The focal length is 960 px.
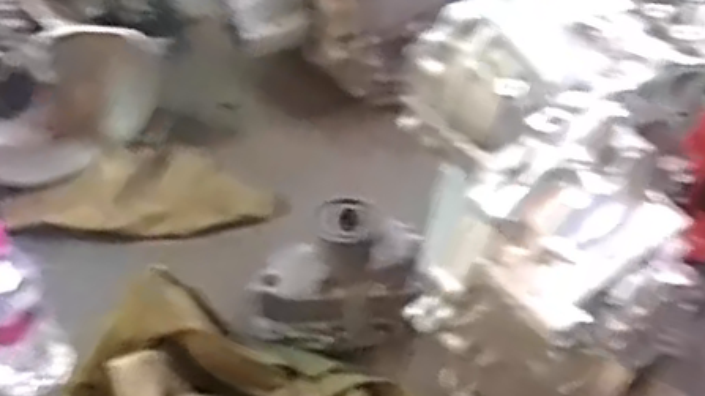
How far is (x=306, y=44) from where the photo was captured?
1.263 meters

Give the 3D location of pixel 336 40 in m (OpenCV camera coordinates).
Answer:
(-0.020, -0.205, 1.246)

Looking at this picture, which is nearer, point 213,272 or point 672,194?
point 672,194

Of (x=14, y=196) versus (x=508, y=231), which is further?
(x=14, y=196)

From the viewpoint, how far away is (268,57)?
131.4 centimetres

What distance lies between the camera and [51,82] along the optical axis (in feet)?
4.166

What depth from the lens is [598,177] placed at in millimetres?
734

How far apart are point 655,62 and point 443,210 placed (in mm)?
225

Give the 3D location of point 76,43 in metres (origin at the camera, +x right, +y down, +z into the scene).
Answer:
(-0.361, -0.206, 1.315)

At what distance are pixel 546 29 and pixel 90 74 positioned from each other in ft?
2.373

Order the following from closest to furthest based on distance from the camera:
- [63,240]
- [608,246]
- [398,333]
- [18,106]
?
[608,246] < [398,333] < [63,240] < [18,106]

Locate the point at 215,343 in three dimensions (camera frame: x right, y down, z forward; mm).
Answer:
(-130, 139, 967)

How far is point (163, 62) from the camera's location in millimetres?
1328

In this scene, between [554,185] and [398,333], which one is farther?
[398,333]

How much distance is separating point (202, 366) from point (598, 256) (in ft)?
1.384

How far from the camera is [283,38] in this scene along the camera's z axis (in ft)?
4.153

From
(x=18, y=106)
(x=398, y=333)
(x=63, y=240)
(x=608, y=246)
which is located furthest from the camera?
(x=18, y=106)

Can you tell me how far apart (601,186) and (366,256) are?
1.140 feet

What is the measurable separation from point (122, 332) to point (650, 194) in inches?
20.22

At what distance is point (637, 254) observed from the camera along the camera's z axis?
72.0 cm

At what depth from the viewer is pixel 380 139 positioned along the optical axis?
1313 millimetres

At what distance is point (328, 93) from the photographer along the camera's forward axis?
132.0 centimetres

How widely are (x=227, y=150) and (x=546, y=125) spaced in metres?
0.709
